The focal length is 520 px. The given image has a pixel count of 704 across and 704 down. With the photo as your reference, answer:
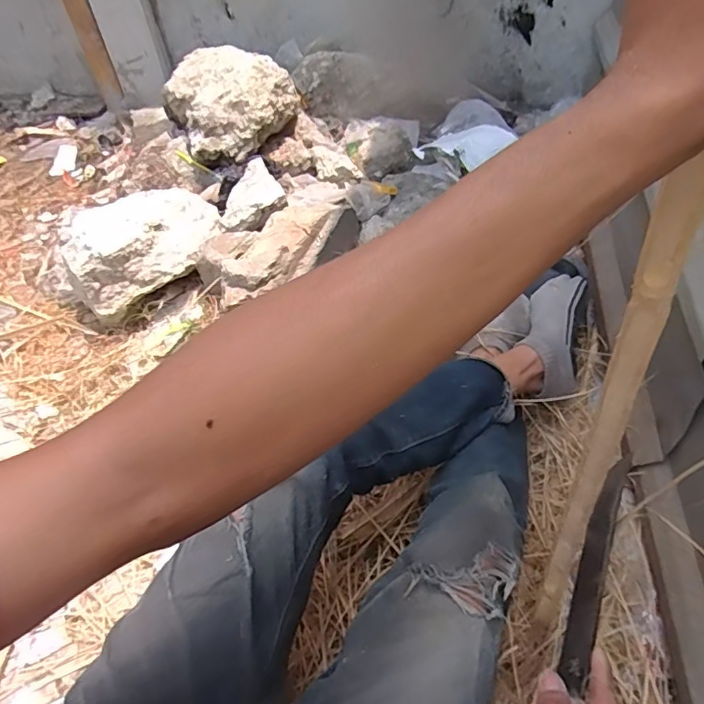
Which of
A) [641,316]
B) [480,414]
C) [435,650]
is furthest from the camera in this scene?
[480,414]

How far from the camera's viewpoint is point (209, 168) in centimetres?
139.2

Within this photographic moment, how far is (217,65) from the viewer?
4.529 feet

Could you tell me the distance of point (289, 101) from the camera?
1373 mm

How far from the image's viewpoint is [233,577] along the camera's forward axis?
0.497 meters

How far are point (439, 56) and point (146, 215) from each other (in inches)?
38.07

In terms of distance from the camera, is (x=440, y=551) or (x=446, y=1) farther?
(x=446, y=1)

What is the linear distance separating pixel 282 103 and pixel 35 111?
1033mm

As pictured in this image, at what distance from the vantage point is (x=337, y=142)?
1.526 metres

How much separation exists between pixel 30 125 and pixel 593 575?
2.052 metres

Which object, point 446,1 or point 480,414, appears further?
point 446,1

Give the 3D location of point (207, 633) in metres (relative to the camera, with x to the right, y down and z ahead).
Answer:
(-0.134, 0.261, 0.478)

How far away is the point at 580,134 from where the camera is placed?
7.65 inches

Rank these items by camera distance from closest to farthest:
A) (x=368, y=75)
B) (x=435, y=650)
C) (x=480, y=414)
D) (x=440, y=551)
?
1. (x=435, y=650)
2. (x=440, y=551)
3. (x=480, y=414)
4. (x=368, y=75)

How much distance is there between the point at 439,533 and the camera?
22.21 inches

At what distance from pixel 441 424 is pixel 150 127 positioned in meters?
1.390

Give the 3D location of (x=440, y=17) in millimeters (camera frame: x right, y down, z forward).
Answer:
(244, -928, 1430)

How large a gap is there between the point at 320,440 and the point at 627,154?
0.172 m

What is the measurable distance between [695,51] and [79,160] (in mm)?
1802

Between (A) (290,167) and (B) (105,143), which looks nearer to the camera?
(A) (290,167)

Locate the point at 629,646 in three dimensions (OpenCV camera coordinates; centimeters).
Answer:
(36.1, 38.4, 67.1)

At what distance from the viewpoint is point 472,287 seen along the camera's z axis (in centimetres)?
21.4

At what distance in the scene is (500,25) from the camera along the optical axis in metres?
1.427
